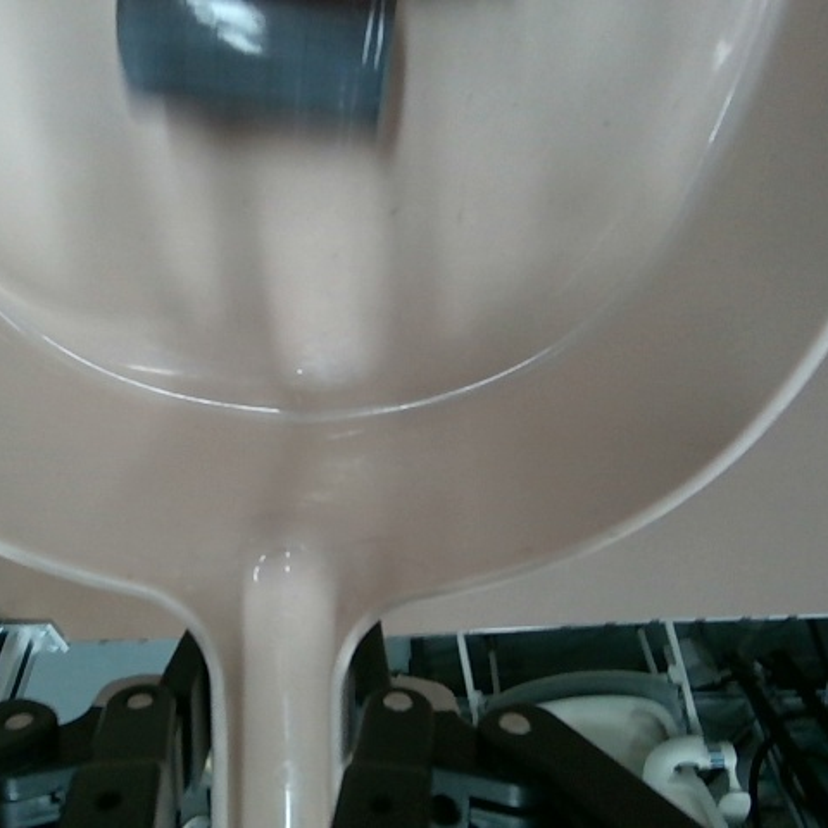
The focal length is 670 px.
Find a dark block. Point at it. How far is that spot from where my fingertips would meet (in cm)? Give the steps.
Where the fingertips would meet: pixel (284, 674), depth: about 16.4 cm
Dark block: pixel (254, 62), depth: about 15.5 cm
Ahead = object depth - fingertip depth = 15.5 - 16.4 = -0.9 cm
Right of the fingertips: about -0.6 cm
Down from the fingertips: about -14.6 cm
Distance = sqrt(ahead^2 + right^2 + down^2) = sqrt((-0.9)^2 + (-0.6)^2 + (-14.6)^2) = 14.6 cm
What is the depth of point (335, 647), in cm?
13.7
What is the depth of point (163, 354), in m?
0.19
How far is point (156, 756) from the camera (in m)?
0.10
